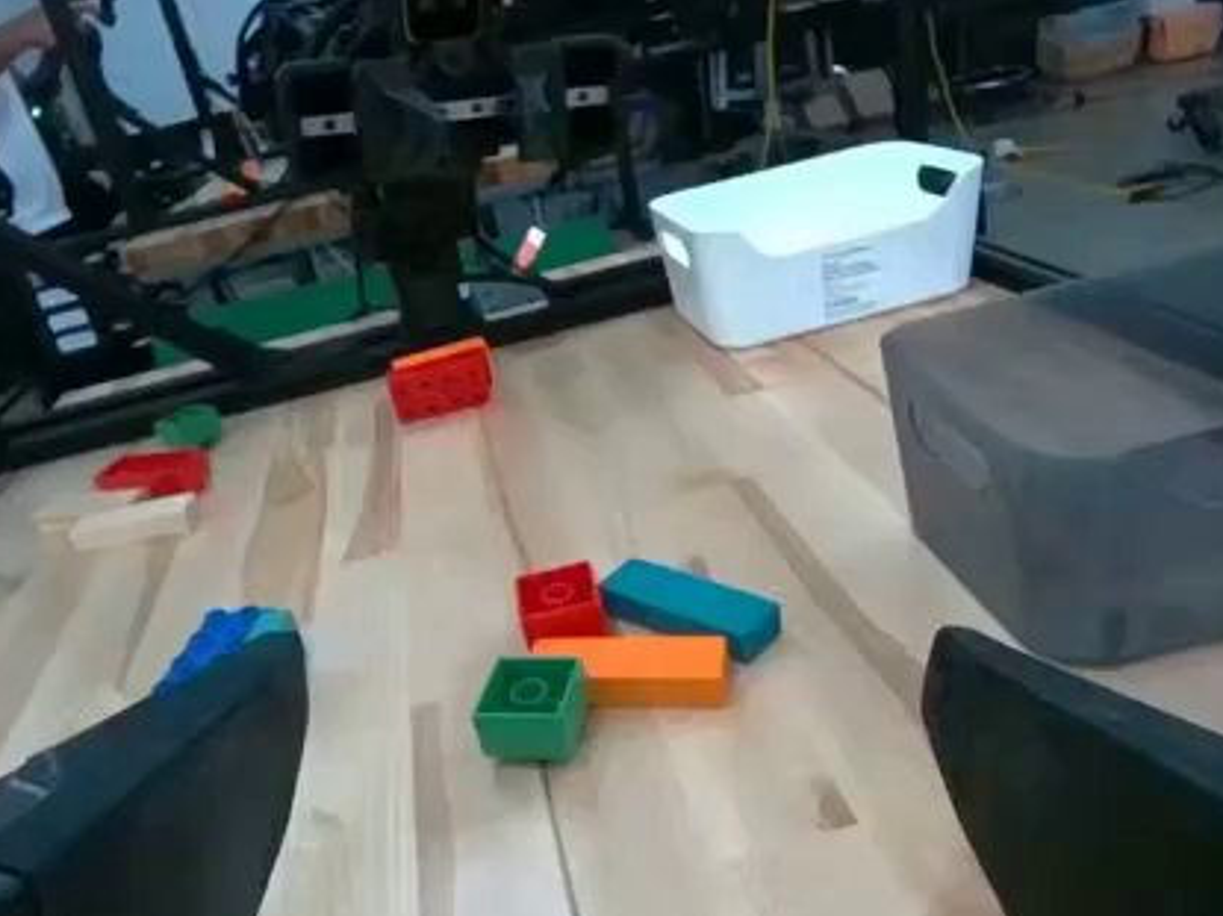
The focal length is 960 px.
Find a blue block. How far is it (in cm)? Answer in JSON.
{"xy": [658, 596], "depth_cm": 37.8}
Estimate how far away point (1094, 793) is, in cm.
7.9
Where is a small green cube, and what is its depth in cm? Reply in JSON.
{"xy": [534, 702], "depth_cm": 32.7}
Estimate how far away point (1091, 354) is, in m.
0.398
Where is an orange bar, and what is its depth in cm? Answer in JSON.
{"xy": [646, 670], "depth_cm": 33.8}
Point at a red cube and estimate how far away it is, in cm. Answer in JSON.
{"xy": [561, 602], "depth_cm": 37.6}
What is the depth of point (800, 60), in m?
1.876
